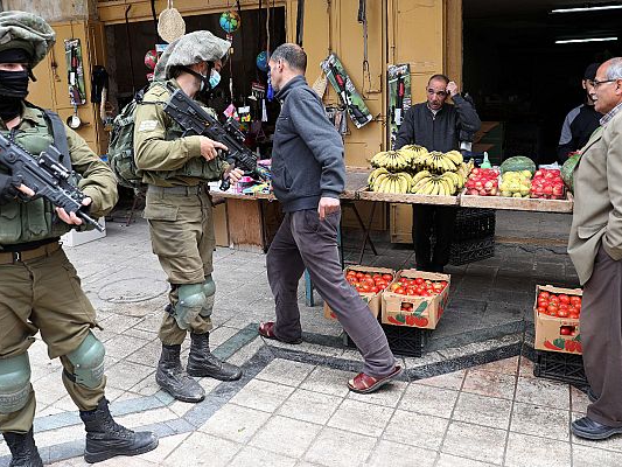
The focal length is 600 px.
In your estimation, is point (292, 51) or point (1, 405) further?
point (292, 51)

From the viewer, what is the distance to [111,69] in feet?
33.2

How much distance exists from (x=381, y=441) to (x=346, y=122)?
493cm

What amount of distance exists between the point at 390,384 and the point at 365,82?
4.42 m

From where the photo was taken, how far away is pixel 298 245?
4.15 meters

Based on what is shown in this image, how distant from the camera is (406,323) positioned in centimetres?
443

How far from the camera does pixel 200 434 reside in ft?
11.9

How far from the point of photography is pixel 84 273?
6.99 meters

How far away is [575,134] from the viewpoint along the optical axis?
270 inches

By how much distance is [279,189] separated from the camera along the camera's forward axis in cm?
419

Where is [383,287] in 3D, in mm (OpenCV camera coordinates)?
(578, 434, 4818)

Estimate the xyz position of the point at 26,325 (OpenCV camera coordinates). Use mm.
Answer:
(-1444, 465, 3080)

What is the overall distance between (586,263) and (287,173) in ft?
6.39

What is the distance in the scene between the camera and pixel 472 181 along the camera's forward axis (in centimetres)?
483

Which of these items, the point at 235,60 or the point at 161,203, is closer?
the point at 161,203

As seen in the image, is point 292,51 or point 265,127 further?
point 265,127

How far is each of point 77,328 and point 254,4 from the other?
638 cm

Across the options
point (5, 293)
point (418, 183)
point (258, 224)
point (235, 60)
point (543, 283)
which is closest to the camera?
point (5, 293)

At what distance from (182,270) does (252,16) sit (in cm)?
914

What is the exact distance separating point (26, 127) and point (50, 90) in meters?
7.47

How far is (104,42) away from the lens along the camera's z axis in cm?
959

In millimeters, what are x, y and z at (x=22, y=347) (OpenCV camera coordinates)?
(-1458, 576, 3072)

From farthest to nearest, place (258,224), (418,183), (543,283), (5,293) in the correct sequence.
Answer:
(258,224) > (543,283) > (418,183) > (5,293)
